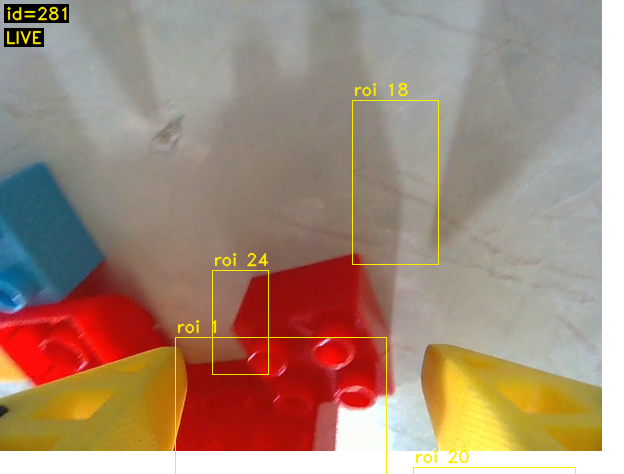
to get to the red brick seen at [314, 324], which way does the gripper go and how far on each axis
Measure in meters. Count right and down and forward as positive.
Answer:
[0.003, -0.017, -0.004]
